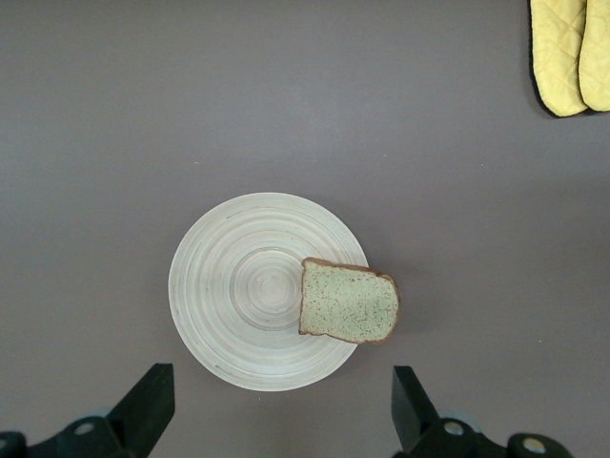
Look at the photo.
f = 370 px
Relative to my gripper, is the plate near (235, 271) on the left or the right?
The answer is left.

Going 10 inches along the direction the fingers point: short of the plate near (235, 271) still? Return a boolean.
true

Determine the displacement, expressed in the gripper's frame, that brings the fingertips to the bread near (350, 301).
It's 2.7 inches to the right, 2.5 inches down and 13.9 inches forward in the gripper's frame.

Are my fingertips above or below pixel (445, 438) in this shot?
In the shot, the fingertips are above pixel (445, 438).

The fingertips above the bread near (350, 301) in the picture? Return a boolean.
False.

